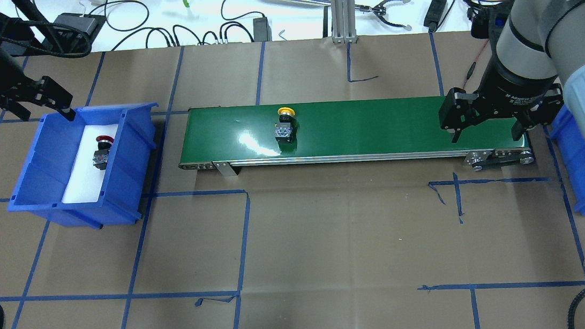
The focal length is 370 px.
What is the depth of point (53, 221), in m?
0.881
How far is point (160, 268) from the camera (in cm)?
83.0
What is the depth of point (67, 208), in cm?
76.5
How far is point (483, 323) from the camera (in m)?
0.746
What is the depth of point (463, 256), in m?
0.802
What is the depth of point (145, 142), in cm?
91.8
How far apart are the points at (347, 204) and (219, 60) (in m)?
0.592
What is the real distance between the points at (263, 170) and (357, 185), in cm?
23.1
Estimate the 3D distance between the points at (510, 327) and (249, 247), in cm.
56.8
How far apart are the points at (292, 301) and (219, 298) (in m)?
0.157
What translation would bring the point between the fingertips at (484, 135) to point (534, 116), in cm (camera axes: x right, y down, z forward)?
5.1, -1.8, -5.0
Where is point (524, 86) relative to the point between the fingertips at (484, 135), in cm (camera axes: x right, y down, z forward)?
-1.5, -3.0, -15.8
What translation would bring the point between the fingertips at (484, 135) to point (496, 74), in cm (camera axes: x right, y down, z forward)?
-4.4, -4.6, -15.0
